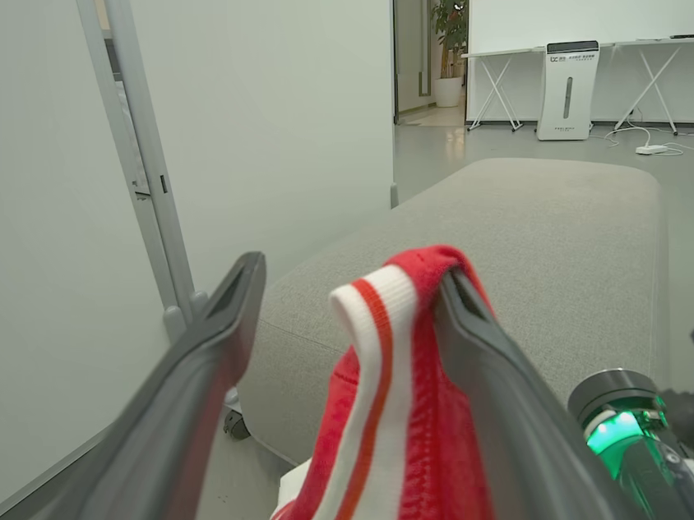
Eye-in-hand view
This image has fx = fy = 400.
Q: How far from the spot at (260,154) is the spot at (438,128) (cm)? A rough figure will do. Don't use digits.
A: Three hundred thirty-five centimetres
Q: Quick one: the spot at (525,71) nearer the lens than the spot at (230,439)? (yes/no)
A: No
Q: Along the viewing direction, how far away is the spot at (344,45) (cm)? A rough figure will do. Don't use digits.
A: One hundred twelve centimetres
